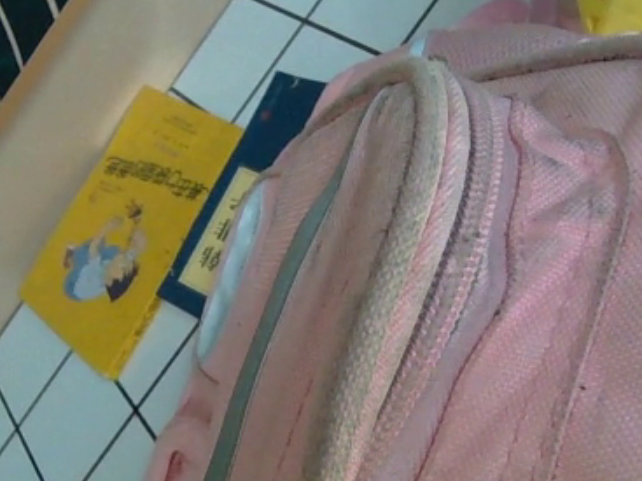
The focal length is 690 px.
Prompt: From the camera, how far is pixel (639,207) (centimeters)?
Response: 13.0 cm

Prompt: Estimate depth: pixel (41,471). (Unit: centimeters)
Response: 51.0 cm

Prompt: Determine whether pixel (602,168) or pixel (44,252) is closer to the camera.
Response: pixel (602,168)

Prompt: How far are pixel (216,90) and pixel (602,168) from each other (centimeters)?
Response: 46.7 cm

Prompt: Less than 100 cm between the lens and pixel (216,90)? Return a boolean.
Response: true

